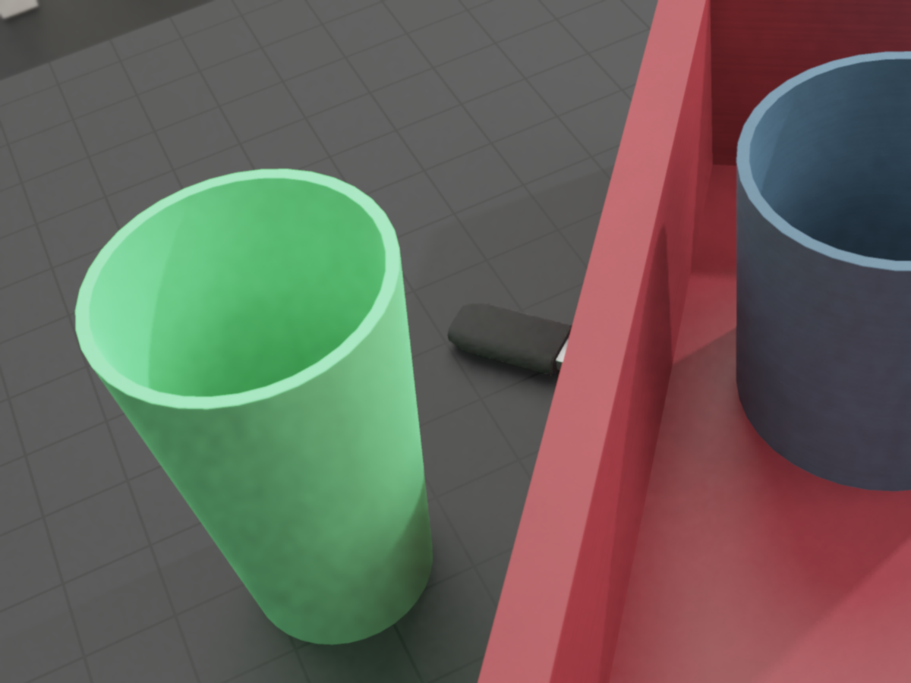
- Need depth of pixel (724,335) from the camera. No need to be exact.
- 42 cm
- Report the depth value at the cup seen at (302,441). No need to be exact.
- 30 cm
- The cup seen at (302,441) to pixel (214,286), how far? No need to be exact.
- 6 cm
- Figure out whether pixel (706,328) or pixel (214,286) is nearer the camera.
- pixel (214,286)
